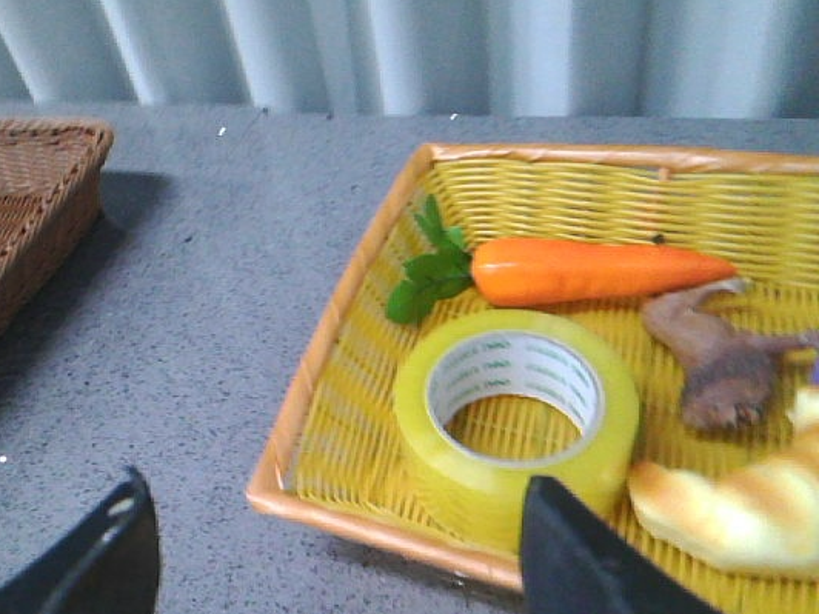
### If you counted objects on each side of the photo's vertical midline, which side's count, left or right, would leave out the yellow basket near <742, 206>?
left

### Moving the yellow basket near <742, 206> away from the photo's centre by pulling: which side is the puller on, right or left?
right

